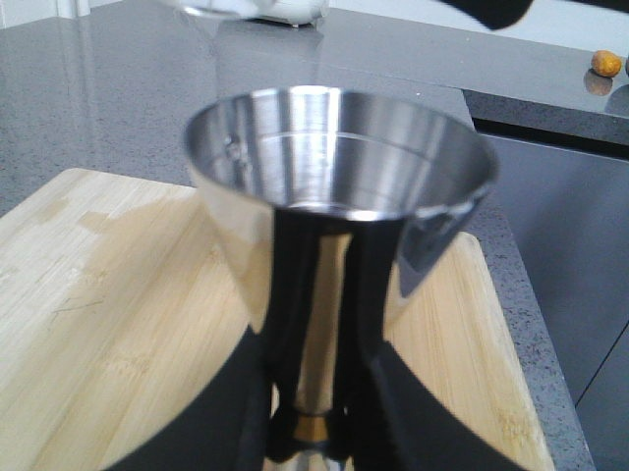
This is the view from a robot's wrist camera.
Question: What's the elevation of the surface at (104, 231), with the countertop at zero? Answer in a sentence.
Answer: It's 0.7 inches up.

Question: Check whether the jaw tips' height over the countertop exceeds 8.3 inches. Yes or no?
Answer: no

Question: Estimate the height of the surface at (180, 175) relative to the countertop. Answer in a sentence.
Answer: Its height is 0.0 inches.

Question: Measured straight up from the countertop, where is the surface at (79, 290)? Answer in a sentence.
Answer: Its height is 0.7 inches.

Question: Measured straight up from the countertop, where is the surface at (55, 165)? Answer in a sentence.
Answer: Its height is 0.0 inches.

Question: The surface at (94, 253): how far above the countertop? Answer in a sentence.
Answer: It's 0.7 inches up.

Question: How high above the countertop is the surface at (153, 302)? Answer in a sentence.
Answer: It's 0.7 inches up.

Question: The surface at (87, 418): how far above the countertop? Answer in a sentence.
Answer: It's 0.7 inches up.

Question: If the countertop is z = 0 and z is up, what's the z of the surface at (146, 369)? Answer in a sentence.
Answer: Its height is 0.7 inches.

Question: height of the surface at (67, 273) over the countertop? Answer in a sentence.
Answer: It's 0.7 inches up.

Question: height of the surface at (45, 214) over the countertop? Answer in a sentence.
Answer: Its height is 0.7 inches.

